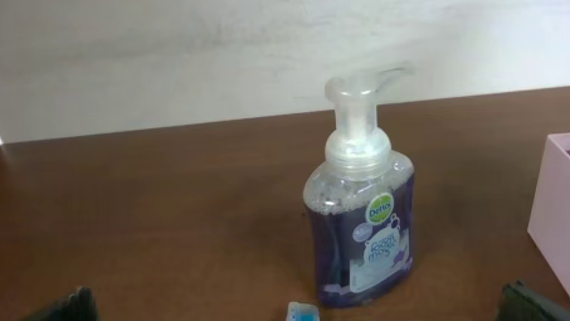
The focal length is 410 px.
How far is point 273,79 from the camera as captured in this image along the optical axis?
612mm

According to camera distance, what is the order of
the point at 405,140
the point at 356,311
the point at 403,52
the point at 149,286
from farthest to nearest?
the point at 403,52 → the point at 405,140 → the point at 149,286 → the point at 356,311

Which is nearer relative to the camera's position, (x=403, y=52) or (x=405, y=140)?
(x=405, y=140)

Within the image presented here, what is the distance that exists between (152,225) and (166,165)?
5.15 inches

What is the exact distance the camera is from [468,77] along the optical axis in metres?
0.587

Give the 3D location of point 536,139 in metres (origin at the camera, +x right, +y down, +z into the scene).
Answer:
(0.295, -0.025, 0.465)

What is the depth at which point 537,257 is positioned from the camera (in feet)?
1.030

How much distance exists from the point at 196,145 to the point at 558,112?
0.487 metres

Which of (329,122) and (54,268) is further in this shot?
(329,122)

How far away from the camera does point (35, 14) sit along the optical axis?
590mm

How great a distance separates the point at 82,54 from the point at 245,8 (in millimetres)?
257

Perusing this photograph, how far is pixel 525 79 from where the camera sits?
1.909 ft

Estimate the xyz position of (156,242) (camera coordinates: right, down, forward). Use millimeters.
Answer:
(-125, 80, 404)

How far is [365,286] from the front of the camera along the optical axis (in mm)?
291

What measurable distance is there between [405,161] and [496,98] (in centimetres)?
38.9

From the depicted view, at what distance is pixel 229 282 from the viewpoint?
342mm

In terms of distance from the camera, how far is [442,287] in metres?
0.303

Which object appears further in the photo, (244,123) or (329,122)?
(244,123)

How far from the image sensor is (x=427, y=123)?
1.777 ft

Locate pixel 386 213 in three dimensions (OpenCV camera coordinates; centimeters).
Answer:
(6.7, 3.5, 26.6)

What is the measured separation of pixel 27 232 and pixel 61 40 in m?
0.300

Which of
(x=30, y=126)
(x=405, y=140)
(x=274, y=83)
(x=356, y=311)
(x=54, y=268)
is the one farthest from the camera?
(x=30, y=126)

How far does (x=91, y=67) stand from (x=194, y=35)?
0.170 meters
